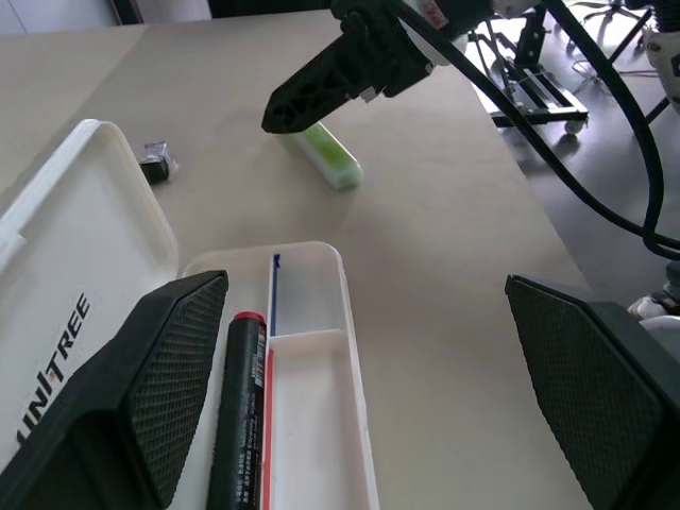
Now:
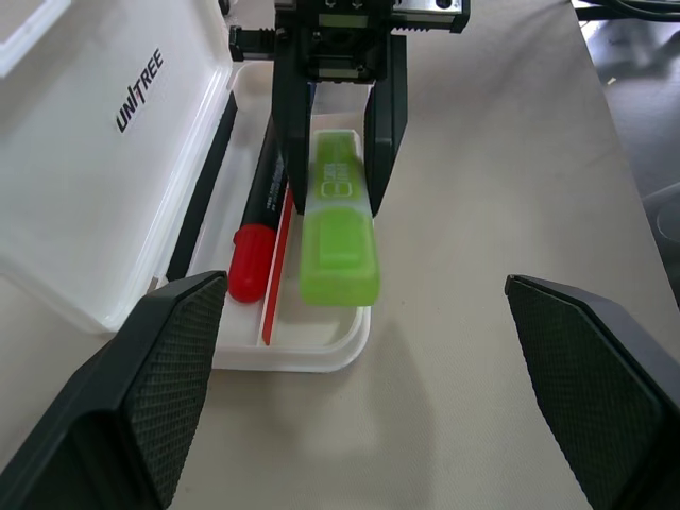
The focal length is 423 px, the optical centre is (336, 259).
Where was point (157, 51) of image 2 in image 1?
[82, 297]
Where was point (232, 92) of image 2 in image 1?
hidden
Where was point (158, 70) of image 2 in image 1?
[83, 321]
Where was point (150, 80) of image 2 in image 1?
[71, 342]
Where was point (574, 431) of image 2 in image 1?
on the gripper
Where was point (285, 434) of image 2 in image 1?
out of view
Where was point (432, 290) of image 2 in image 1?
out of view
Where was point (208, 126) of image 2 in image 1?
hidden
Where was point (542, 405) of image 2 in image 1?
on the gripper
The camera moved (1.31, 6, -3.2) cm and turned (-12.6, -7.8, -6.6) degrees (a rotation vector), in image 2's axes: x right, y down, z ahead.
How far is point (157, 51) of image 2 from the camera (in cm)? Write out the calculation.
Same point in image 1: (82, 297)
Lens distortion: small
With the camera's turn undone = (82, 297) rotated by (12.6, 7.8, 6.6) degrees = (155, 179)
Disparity in y = 179 - 51 = 128 px
Pixels from centre = 179 - 259 = -80 px
Depth = (focal length * move down - pixels from centre * move ahead) / disparity = (423 * 6 - (-80) * (-3.2)) / 128 = (2538 - 256) / 128 = 2282 / 128 = 17.8 cm
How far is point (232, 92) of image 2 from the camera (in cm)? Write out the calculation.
Same point in image 1: hidden, so can't triangulate
Depth by eye ≈ 22.8 cm
